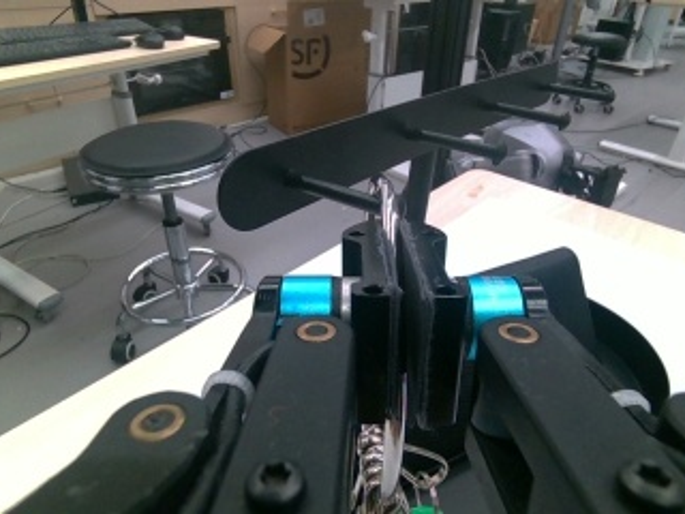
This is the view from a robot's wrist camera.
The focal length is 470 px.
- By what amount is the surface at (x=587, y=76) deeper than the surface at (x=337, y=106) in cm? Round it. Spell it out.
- Fifty-one centimetres.
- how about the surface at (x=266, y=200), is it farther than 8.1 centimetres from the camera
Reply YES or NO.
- YES.
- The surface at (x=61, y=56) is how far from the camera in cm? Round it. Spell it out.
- One hundred seventeen centimetres.
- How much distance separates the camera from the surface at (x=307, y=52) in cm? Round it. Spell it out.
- Two hundred thirty-two centimetres.
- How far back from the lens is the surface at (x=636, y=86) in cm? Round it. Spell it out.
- Three hundred fifty centimetres.
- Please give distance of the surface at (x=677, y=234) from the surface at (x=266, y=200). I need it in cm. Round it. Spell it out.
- Fifty-six centimetres.
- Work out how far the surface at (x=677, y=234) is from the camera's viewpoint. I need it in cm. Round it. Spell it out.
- Fifty-two centimetres.
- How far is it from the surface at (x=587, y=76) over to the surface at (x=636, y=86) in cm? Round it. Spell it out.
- Seventy-six centimetres.
